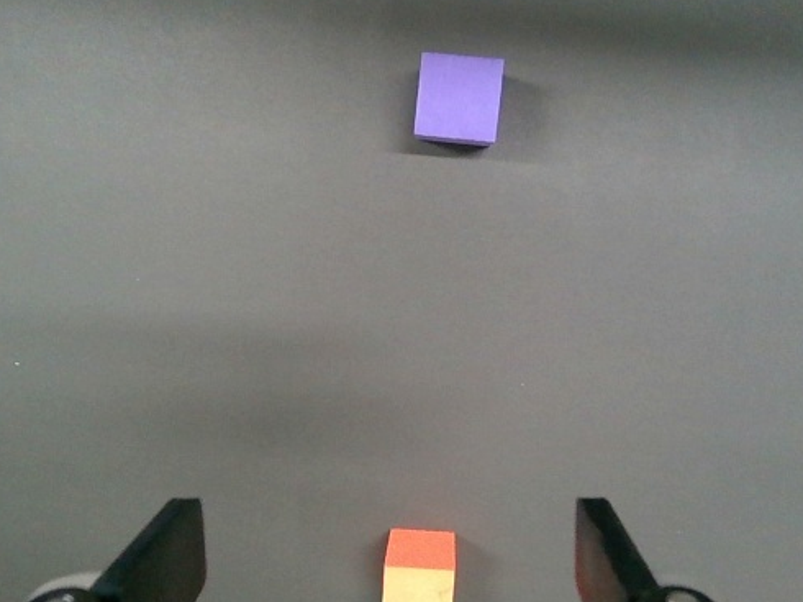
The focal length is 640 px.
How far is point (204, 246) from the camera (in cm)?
55.5
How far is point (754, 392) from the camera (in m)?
0.555
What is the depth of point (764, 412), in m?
0.557
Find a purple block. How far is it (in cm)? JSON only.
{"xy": [459, 87], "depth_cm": 46.6}
